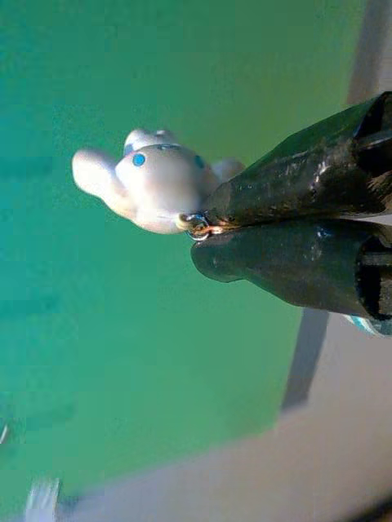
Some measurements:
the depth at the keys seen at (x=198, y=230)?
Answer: 0.092 m.
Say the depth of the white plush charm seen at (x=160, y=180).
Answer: 0.094 m.
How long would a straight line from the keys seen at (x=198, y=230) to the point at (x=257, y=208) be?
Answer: 0.028 m.
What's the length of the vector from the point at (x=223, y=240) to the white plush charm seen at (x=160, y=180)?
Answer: 0.029 m.
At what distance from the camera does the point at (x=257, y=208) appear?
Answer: 0.067 m.
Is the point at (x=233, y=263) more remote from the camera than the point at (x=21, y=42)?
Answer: No.
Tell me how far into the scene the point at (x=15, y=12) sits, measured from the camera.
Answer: 0.176 m.
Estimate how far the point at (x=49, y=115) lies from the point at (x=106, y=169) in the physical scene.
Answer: 0.129 m.
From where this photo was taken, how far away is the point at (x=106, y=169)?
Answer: 0.099 m.
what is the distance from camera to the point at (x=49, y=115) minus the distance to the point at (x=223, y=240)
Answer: 0.117 m.
